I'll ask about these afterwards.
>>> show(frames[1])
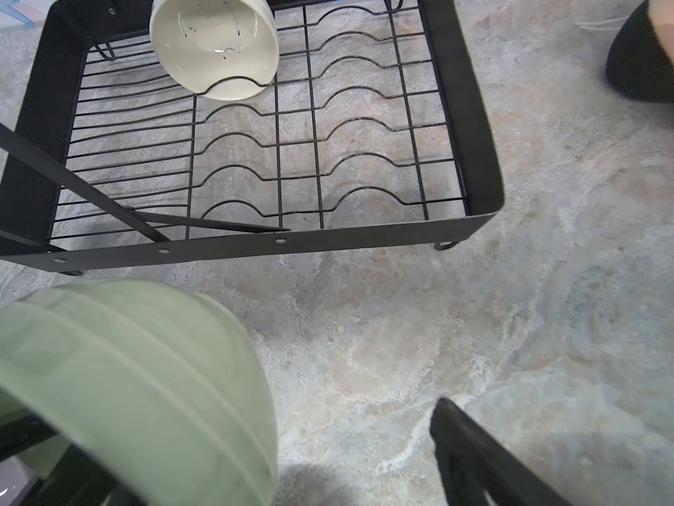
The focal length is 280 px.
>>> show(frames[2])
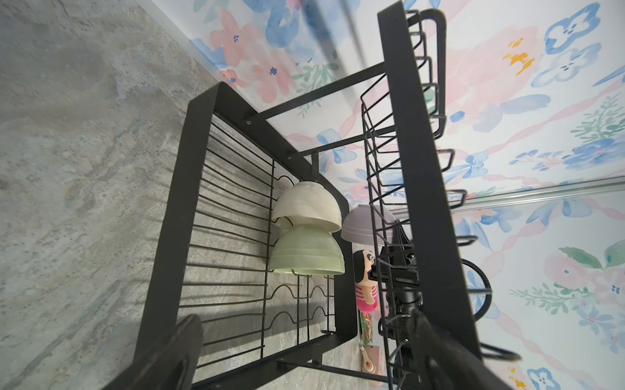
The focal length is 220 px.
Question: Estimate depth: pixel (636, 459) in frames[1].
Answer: 24 centimeters

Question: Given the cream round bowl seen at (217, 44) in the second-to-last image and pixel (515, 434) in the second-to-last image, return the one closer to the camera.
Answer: Pixel (515, 434) in the second-to-last image

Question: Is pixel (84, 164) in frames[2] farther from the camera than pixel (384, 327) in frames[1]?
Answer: No

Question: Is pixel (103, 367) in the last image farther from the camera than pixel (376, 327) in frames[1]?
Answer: No

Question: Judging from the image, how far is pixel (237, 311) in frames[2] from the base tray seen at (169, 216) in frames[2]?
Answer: 15 centimeters

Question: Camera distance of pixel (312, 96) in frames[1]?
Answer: 31 centimeters

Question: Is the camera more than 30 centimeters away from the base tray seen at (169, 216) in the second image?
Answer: No

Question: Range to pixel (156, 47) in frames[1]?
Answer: 24 centimeters

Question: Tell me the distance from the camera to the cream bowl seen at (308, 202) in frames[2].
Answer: 31 centimeters

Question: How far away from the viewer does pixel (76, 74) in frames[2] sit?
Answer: 18 centimeters

